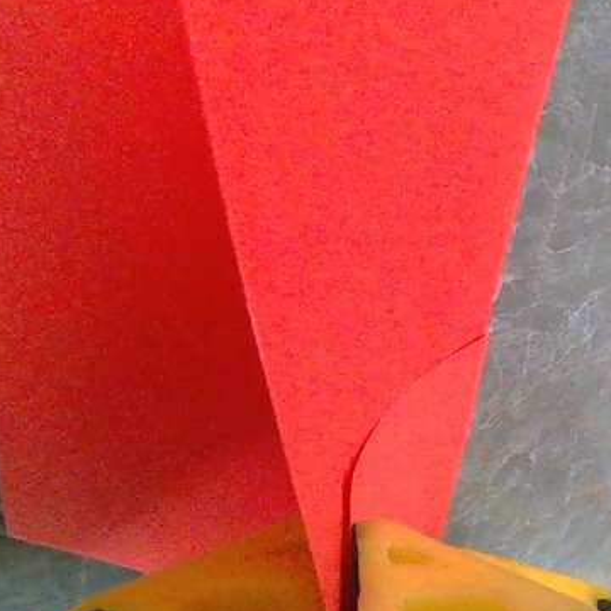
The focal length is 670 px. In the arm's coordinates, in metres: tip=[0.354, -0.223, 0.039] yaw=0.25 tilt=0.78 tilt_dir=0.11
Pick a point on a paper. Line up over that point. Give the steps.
Paper: at (235, 206)
Going straight down, the gripper lands at: (299, 510)
Gap right in the image ~ 0.000 m
Gap up in the image ~ 0.047 m
Image right, in the arm's axes = (cos(yaw), sin(yaw)) = (cos(0.25), sin(0.25)) = (0.969, 0.247)
Image up, in the arm's axes = (-sin(yaw), cos(yaw)) = (-0.247, 0.969)
Move = gap right * image right + gap up * image up = 0.000 * (0.969, 0.247) + 0.047 * (-0.247, 0.969) = (-0.012, 0.046) m
New position = tip + move = (0.354, -0.223) + (-0.012, 0.046) = (0.342, -0.177) m
Length of the move = sqrt((-0.012)**2 + 0.046**2) = 0.048 m
Lined up already (within 0.02 m)? 0.048 >= 0.02, so no
